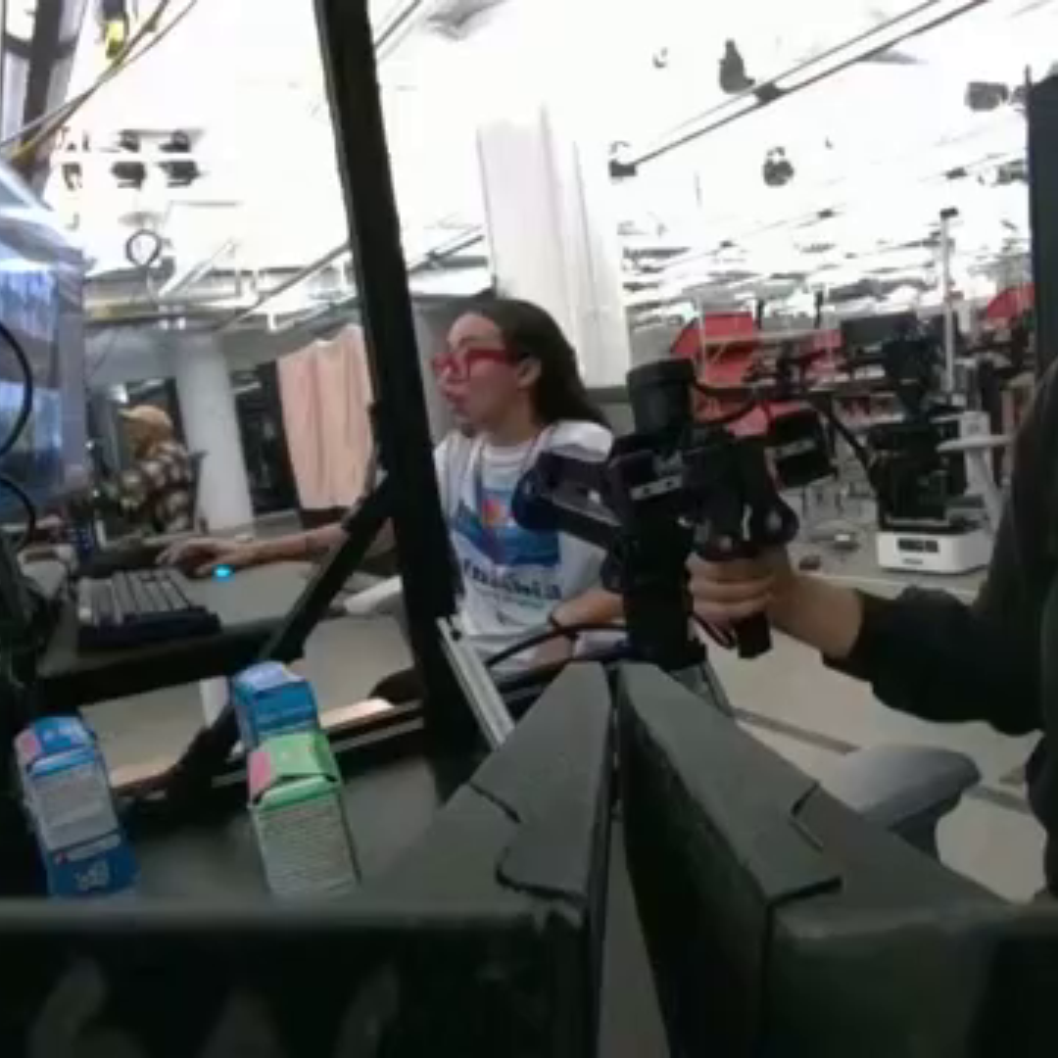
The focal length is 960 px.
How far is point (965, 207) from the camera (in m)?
4.187
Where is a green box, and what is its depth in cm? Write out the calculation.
Position in the image: (298, 812)
Edge pixels: (252, 823), (342, 806)
Size in pixels = √((342 − 252)² + (823 − 806)²) = 92 px
Physical size ≈ 3.9 cm
Depth = focal length × physical size / size in pixels = 960 × 3.9 / 92 = 40.7 cm
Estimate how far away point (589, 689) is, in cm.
9.7
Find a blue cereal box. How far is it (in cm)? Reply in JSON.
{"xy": [89, 862], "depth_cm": 56.1}
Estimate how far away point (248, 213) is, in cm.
439.4
